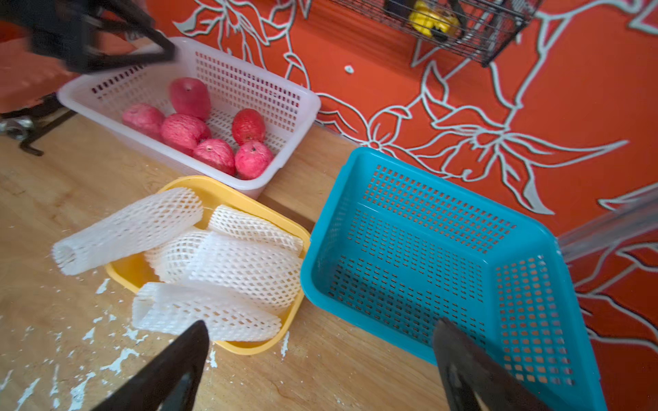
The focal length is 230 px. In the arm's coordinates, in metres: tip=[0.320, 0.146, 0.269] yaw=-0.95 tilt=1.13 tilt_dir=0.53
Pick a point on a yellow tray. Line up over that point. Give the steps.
Yellow tray: at (129, 270)
Going straight down, the gripper lands at: (284, 372)
Gap right in the image: about -0.208 m
Gap up in the image: about 0.092 m
Image right, in the arm's axes = (cos(yaw), sin(yaw)) = (cos(-0.95), sin(-0.95)) = (0.582, -0.813)
Image up, in the arm's axes = (-sin(yaw), cos(yaw)) = (0.813, 0.582)
Move = gap right * image right + gap up * image up = -0.208 * (0.582, -0.813) + 0.092 * (0.813, 0.582) = (-0.046, 0.223) m
Goal = tip + move = (0.320, 0.146) + (-0.046, 0.223) = (0.274, 0.369) m
Distance to move = sqrt((-0.046)^2 + 0.223^2) = 0.228 m
Already lined up (within 0.02 m)? 0.228 >= 0.02, so no
